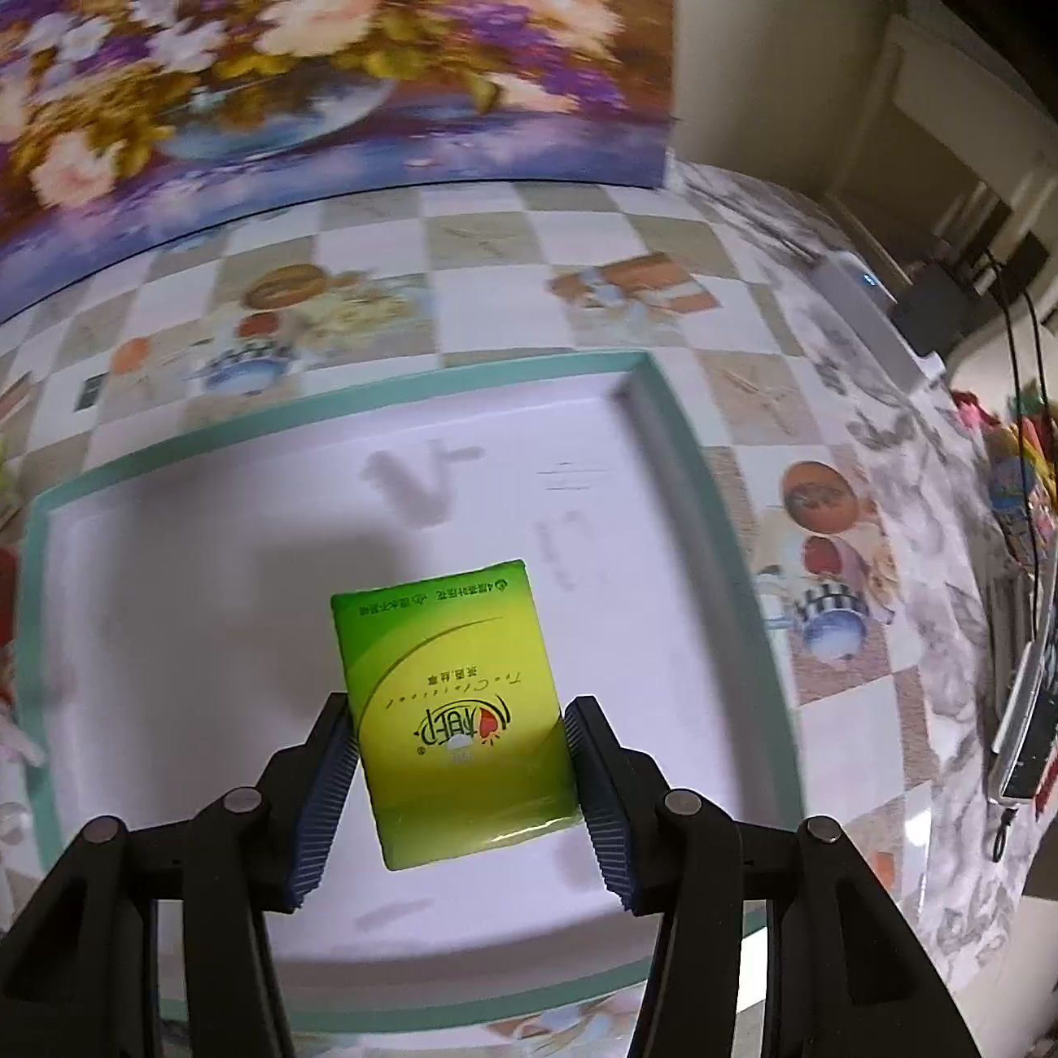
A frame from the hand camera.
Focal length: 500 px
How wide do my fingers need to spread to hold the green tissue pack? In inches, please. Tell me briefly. 1.7 inches, roughly.
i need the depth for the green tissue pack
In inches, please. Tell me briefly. 3.9 inches, roughly.
